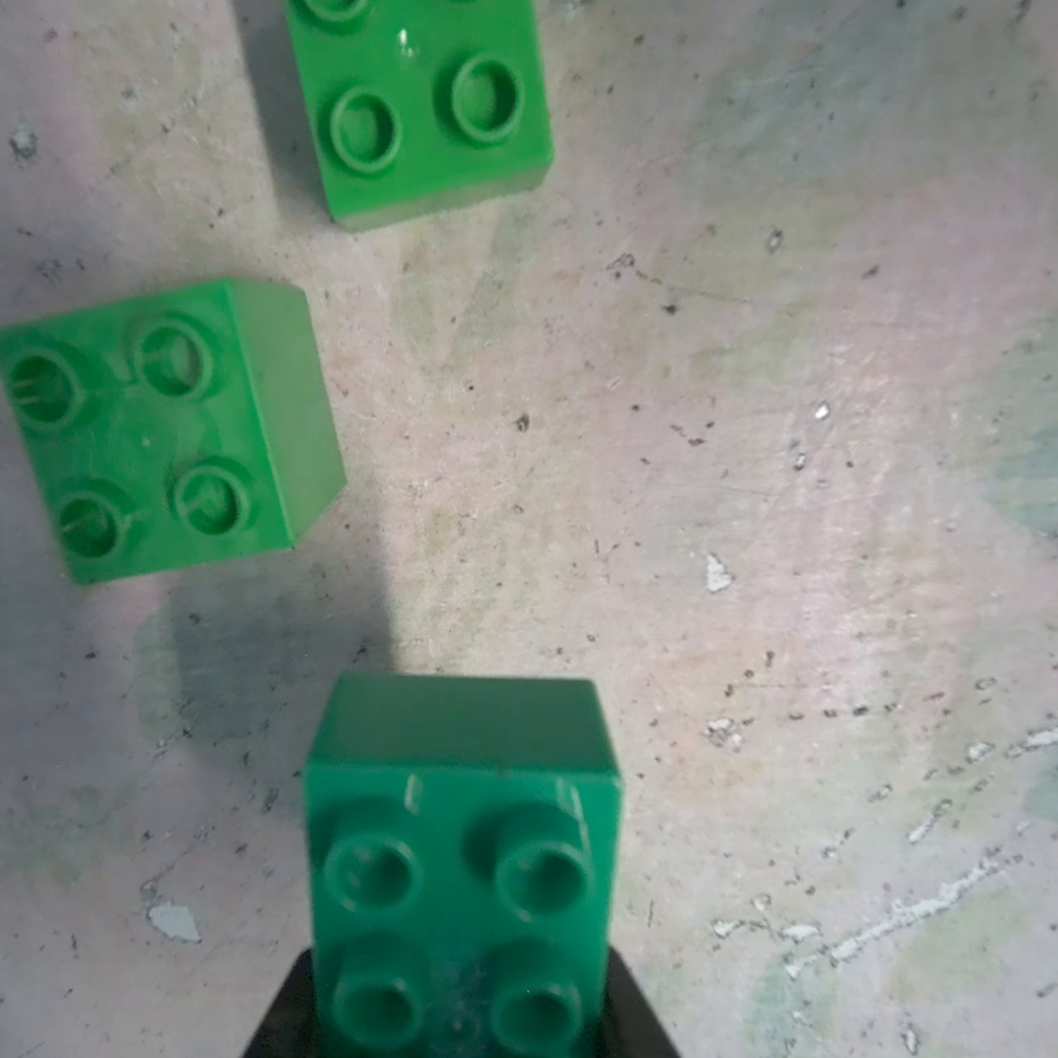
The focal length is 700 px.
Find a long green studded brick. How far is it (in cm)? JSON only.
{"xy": [462, 775], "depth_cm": 7.1}
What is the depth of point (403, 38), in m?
0.088
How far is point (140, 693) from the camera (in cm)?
13.8
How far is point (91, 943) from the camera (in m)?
0.158
